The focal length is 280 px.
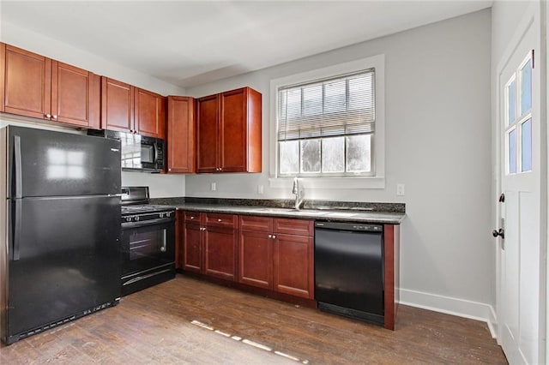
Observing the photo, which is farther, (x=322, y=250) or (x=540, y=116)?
(x=322, y=250)

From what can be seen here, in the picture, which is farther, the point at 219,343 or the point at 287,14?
the point at 287,14

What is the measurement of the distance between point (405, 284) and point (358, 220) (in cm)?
103

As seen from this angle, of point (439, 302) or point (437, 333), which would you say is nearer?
point (437, 333)

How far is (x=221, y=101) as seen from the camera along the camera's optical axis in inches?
146

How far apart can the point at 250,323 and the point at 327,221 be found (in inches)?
44.3

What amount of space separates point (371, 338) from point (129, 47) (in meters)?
3.77

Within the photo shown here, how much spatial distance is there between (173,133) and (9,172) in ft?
6.36

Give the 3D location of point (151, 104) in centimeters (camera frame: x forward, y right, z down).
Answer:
(373, -162, -103)

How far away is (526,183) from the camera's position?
1.55 metres

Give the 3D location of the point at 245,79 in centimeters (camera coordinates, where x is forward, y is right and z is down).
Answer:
(396, -40, -144)

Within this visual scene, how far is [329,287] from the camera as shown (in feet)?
8.59

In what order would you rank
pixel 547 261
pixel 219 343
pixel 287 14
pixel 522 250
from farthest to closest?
pixel 287 14, pixel 219 343, pixel 522 250, pixel 547 261

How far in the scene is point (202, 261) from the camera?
11.6ft

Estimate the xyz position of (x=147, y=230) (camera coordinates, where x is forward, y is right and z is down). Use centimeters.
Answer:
(331, -148, 56)

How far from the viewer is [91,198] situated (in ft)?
8.67

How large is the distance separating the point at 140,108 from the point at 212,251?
2.01 metres

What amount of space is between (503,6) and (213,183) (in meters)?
3.63

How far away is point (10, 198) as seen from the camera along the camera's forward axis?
216 centimetres

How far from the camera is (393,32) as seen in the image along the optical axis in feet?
9.58

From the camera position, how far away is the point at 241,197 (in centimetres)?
400

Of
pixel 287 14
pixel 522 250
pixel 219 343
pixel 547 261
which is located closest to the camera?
pixel 547 261

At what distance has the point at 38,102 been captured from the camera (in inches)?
105
